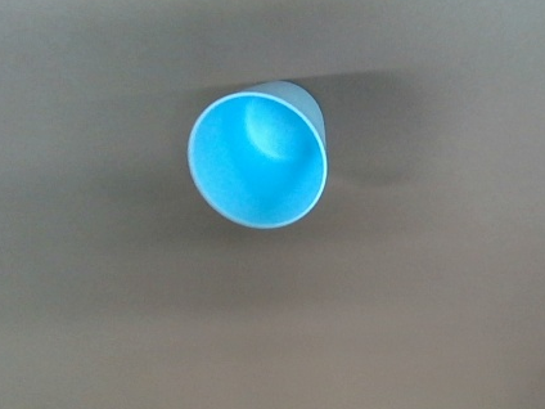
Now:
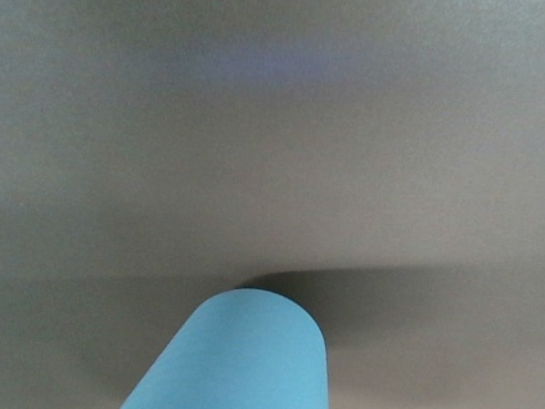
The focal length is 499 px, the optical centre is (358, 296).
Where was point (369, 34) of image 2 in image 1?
out of view
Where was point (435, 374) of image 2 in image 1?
[404, 164]
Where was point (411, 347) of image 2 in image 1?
[386, 141]
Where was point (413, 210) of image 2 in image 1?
[376, 33]
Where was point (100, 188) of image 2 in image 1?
[192, 31]
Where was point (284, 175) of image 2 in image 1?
[297, 14]
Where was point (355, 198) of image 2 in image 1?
[340, 27]
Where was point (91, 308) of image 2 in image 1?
[184, 120]
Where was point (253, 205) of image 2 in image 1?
[280, 36]
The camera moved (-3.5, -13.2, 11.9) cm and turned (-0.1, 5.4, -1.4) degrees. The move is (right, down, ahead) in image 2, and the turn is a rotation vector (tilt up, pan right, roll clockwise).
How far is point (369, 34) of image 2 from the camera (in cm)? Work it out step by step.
In image 1: out of view, so can't triangulate
Depth by eye ≈ 15.6 cm
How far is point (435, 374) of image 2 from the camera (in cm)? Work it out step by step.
In image 1: (404, 164)
Lens distortion: small
With the camera's turn undone = (404, 164) rotated by (0.1, -5.4, 1.4) degrees = (360, 164)
Disparity in y = 164 − 374 = -210 px
Pixels from centre = 164 − 296 = -132 px
Depth = (focal length × move down − pixels from centre × move ahead) ÷ disparity = (499 × (-13.2) − (-132) × 11.9) ÷ (-210) = (-6586.8 − (-1570.8)) ÷ (-210) = -5016 ÷ (-210) = 23.9 cm
